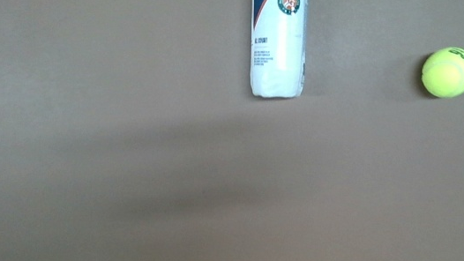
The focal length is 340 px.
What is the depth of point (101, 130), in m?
0.53
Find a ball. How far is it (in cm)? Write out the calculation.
Position in the image: (450, 70)
Endpoints: (438, 50), (460, 94)
Apparent span = √((460 - 438)² + (94 - 50)²) = 49 px
True span ≈ 6.5 cm
Depth = focal length · true span / apparent span = 340 · 6.5 / 49 = 45.1 cm
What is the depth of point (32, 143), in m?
0.53
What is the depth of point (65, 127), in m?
0.52
